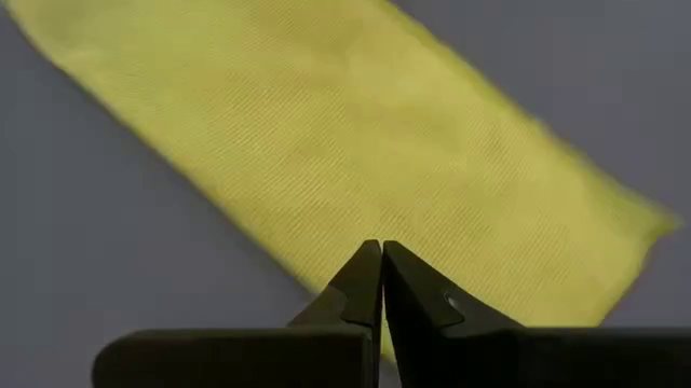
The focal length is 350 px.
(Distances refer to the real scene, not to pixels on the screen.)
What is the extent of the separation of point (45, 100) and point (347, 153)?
13.3cm

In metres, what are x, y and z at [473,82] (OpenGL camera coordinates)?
(0.068, 0.063, -0.189)

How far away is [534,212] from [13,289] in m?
0.224

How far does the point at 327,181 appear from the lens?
158 mm

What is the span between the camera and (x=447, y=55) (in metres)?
0.192

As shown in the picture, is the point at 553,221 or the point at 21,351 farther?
the point at 553,221

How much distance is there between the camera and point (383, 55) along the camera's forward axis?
0.598 ft

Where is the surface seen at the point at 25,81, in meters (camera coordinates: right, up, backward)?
(-0.141, 0.051, -0.151)

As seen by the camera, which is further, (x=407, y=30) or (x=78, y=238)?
(x=407, y=30)

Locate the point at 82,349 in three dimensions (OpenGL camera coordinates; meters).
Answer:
(-0.097, -0.055, -0.126)

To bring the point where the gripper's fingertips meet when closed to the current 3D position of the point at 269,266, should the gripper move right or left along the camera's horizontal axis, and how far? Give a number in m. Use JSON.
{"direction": "left", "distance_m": 0.043}

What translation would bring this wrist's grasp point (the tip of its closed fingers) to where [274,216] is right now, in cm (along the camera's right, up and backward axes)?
(-4.1, 1.1, -3.8)

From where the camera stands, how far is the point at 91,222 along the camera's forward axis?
0.458 ft

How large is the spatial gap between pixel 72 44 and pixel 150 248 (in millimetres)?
104

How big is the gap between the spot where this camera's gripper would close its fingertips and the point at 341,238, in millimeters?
44

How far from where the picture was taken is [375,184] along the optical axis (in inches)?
6.42

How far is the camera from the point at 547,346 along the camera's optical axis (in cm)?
3.5

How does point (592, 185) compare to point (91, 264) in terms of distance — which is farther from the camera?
point (592, 185)

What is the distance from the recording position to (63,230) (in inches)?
5.38

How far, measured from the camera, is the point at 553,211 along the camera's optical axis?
180 millimetres

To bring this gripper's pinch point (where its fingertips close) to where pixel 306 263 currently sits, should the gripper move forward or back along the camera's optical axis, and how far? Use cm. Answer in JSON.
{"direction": "forward", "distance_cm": 3.6}

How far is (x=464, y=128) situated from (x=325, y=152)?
7.3cm

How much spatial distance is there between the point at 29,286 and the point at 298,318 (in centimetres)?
12.9

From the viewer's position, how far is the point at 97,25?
164mm

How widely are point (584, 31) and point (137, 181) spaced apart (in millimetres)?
277
